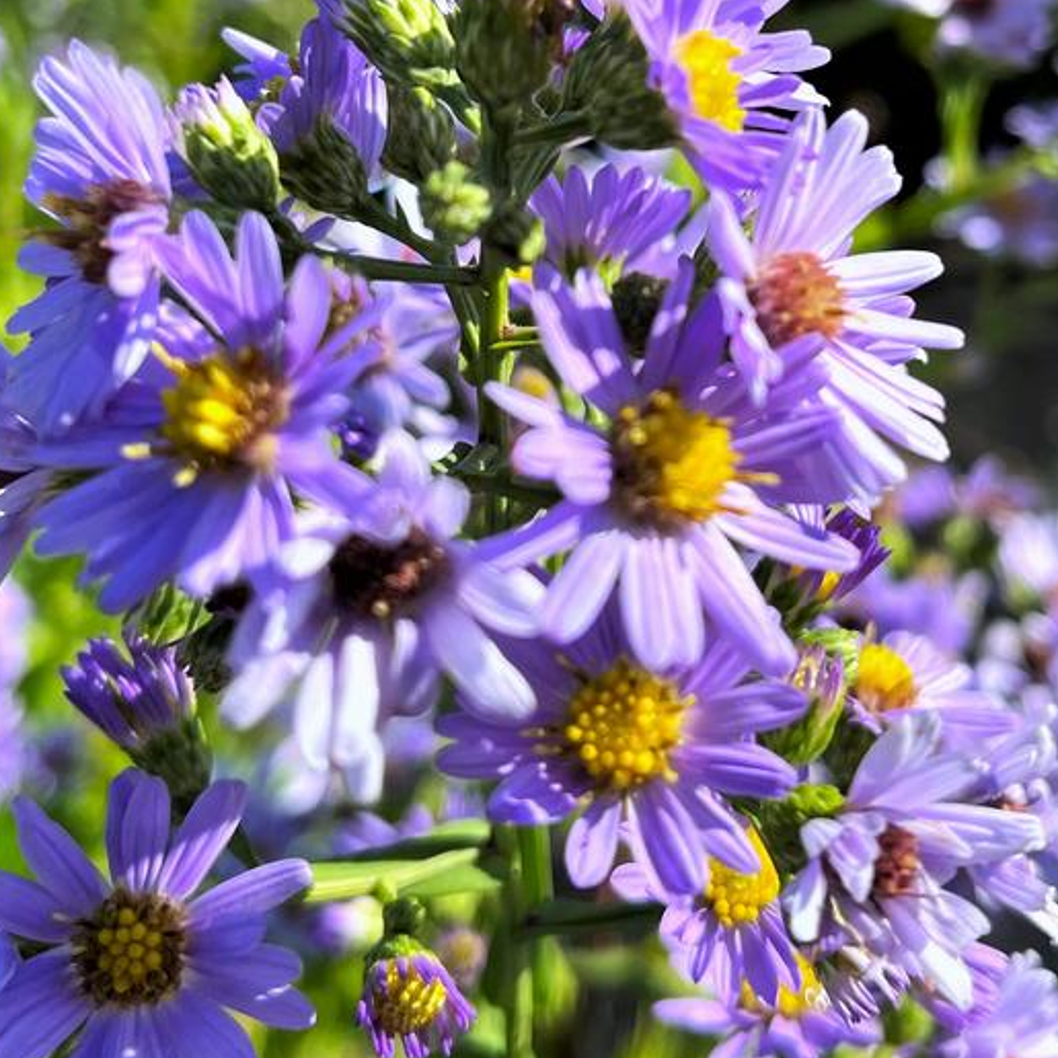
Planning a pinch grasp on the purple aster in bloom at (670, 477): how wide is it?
1 in
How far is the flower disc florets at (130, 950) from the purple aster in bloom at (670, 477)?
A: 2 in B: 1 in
A
